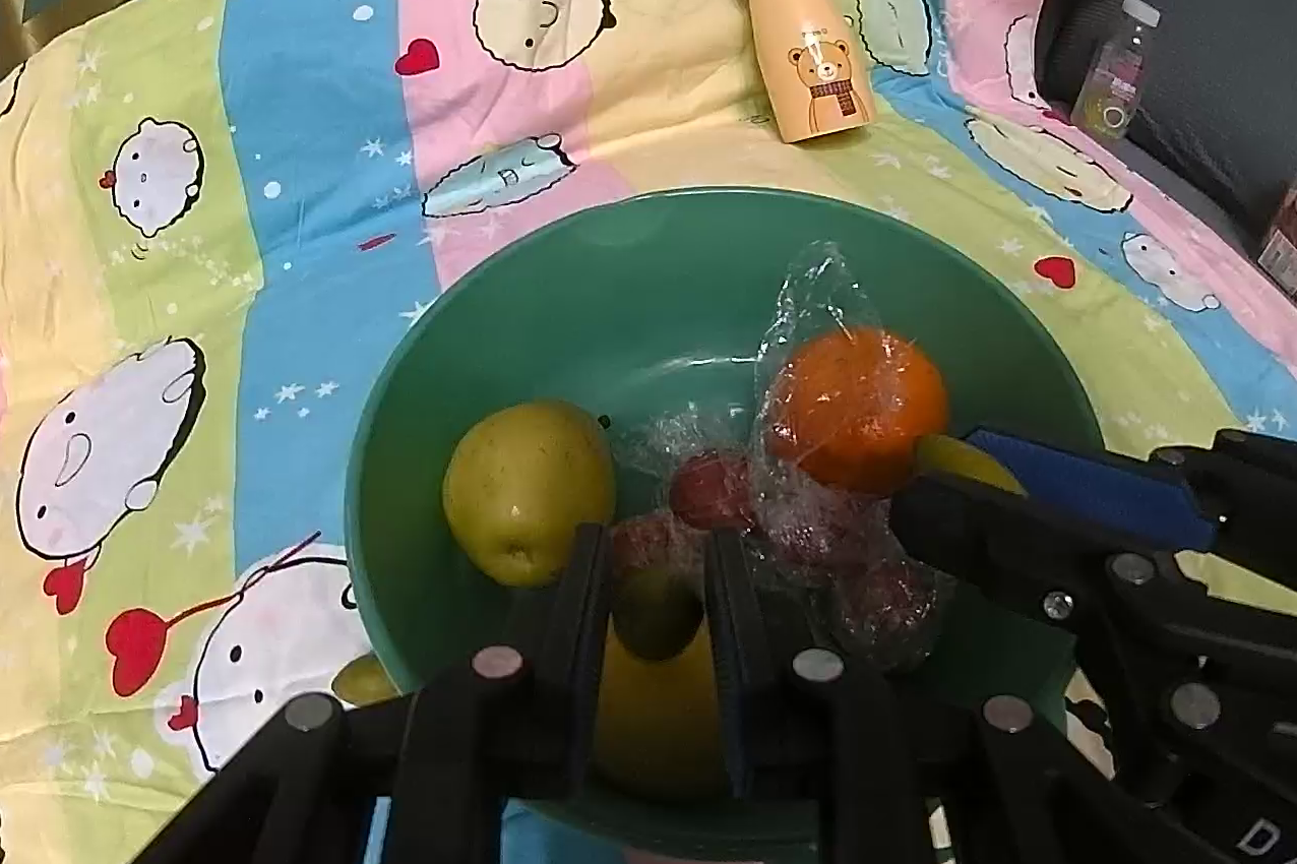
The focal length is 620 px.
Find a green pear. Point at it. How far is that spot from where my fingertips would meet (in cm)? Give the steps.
Where the fingertips would meet: pixel (664, 550), depth ≈ 13.1 cm
Green pear: pixel (530, 474), depth ≈ 17.6 cm
Forward = object depth - fingertip depth = 17.6 - 13.1 = 4.5 cm
Right of the fingertips ≈ -3.9 cm
Down from the fingertips ≈ -1.0 cm
Total distance = sqrt(forward^2 + right^2 + down^2) = sqrt(4.5^2 + (-3.9)^2 + (-1.0)^2) = 6.0 cm
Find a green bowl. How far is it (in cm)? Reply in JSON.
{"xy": [637, 308], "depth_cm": 23.6}
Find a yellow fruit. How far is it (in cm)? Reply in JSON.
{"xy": [936, 450], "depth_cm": 11.7}
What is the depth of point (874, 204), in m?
0.342
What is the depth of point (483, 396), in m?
0.204
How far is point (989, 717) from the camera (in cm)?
6.4
